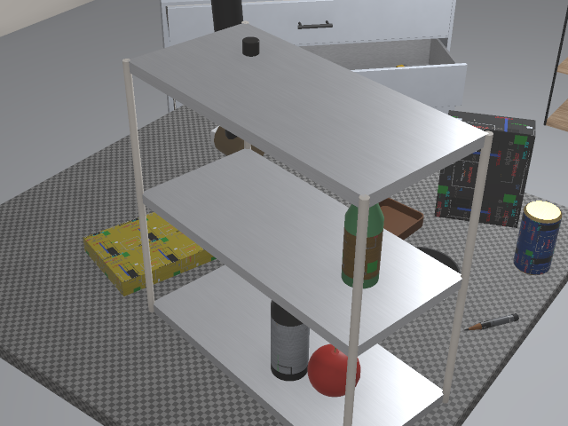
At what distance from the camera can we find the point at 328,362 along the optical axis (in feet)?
4.03

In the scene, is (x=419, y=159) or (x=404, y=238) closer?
(x=419, y=159)

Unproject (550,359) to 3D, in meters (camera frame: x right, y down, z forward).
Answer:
(0.707, 0.389, 2.262)

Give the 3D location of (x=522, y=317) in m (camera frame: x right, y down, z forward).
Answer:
(0.403, 0.176, 1.443)

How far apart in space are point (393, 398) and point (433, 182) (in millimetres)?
647

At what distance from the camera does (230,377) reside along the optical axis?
1318mm

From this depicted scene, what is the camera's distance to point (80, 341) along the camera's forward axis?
4.543ft

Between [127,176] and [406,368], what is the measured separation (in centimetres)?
78.0

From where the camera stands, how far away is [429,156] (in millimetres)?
980

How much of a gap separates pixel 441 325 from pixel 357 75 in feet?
1.60

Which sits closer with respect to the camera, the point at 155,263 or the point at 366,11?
the point at 155,263

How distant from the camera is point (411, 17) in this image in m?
2.52

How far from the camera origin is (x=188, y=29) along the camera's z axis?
95.48 inches

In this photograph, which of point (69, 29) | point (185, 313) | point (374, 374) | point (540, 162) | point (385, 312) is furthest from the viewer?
point (69, 29)

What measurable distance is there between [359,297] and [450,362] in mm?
319

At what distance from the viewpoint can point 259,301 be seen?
1.44 meters

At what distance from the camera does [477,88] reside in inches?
141.83
